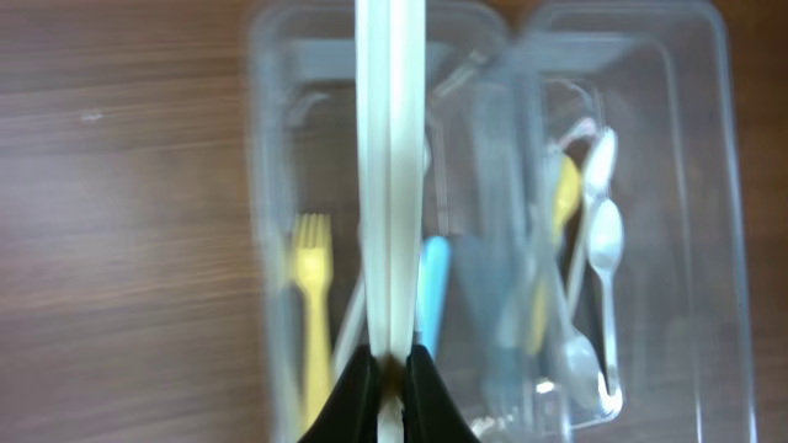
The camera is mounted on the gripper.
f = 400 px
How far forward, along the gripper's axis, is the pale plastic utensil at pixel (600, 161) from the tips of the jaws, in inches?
Approx. 9.8 inches.

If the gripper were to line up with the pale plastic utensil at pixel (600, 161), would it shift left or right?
Right, as far as I can tell.

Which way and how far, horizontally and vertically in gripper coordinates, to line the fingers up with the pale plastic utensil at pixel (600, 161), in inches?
Aligning the claw with the pale plastic utensil at pixel (600, 161) in the gripper frame takes 6.7 inches right and 1.1 inches down.

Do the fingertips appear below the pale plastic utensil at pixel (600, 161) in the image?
Yes.

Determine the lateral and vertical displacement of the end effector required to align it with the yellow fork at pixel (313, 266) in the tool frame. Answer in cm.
The in-plane displacement from the gripper axis to the yellow fork at pixel (313, 266) amounts to 5.8 centimeters left and 8.2 centimeters down.

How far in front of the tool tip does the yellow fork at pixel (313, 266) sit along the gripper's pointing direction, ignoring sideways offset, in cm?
17.2 centimeters forward.

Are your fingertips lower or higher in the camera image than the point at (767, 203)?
The fingertips are lower in the camera image.

